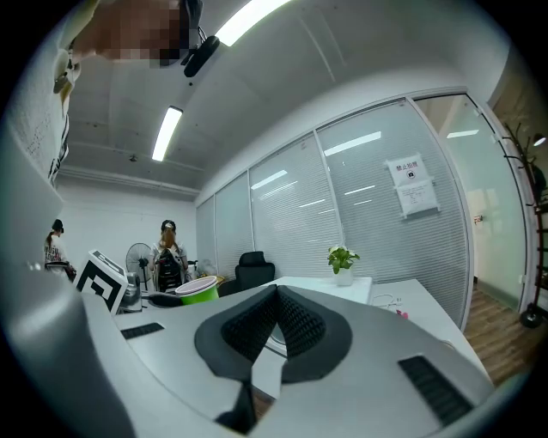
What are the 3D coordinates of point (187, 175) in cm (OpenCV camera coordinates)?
(-265.2, -133.3, 346.7)

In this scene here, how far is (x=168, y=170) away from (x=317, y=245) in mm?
4294

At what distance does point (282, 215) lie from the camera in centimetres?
152.6

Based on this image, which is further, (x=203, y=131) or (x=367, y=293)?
(x=203, y=131)

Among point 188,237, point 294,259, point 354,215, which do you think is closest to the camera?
point 354,215

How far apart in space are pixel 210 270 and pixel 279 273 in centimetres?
190.3

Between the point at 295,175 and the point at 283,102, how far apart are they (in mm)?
1400

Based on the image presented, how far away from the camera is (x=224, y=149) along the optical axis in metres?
2.610

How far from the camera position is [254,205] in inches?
72.16

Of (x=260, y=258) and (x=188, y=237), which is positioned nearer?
(x=260, y=258)

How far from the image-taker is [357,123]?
1.031m

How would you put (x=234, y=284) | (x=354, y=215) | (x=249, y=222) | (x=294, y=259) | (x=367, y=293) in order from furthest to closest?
(x=249, y=222) → (x=234, y=284) → (x=294, y=259) → (x=354, y=215) → (x=367, y=293)

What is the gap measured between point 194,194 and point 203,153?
1.142 meters

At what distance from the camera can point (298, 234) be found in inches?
54.04

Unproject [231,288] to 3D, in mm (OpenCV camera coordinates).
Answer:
(-562, 912, 1553)

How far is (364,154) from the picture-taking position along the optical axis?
3.282 feet

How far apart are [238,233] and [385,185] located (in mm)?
1956

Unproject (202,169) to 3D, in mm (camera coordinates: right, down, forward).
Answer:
(-1827, -1258, 2956)

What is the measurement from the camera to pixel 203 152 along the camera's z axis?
2.982 metres

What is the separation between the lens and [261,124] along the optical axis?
1933 millimetres

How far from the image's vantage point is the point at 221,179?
2.527m

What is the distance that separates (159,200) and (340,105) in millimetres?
4328

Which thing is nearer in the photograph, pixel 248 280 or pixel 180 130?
pixel 248 280
